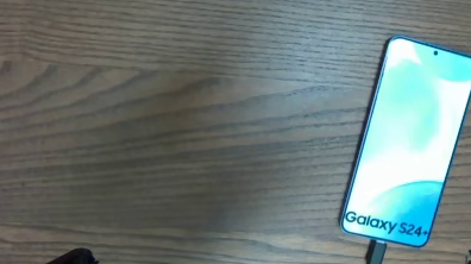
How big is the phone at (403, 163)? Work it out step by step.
Physical span ≈ 15.8 cm
Opposite edges: (383, 240), (435, 46)
Span in pixels = √((435 − 383)² + (240 − 46)²) = 201 px
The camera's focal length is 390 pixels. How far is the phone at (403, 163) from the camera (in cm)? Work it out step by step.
Distance = focal length × physical span ÷ span in pixels = 390 × 15.8 ÷ 201 = 30.7 cm
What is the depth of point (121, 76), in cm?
28.4
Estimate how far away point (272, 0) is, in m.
0.29
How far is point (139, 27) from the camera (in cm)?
28.1
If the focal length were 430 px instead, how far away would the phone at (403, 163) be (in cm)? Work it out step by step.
Distance = focal length × physical span ÷ span in pixels = 430 × 15.8 ÷ 201 = 33.8 cm
